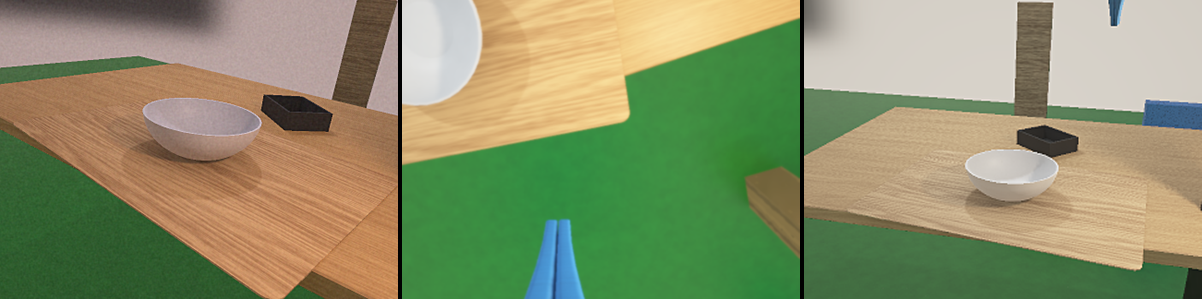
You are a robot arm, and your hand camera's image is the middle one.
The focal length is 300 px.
Please say if the bowl is on the left or right of the tool. Answer: Left
How big a vertical shift, in the gripper frame, aims the gripper at the bowl? Roughly is fine. Answer: 1 cm up
What depth does the camera see the bowl at? Roughly is fine. Answer: 44 cm
